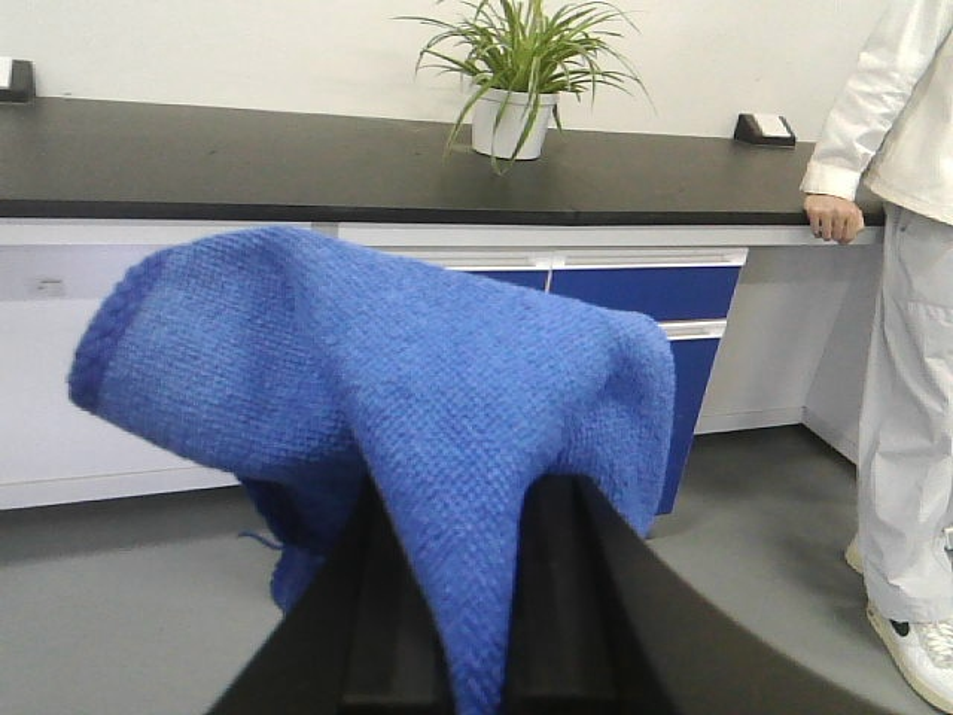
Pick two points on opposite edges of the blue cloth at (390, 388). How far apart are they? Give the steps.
True span ≈ 6.5 cm
Endpoints: (273, 593), (456, 273)
Span in the image = √((456 − 273)² + (593 − 273)²) = 369 px
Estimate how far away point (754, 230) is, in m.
1.332
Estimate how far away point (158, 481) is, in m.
1.584
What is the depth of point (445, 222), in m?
1.148
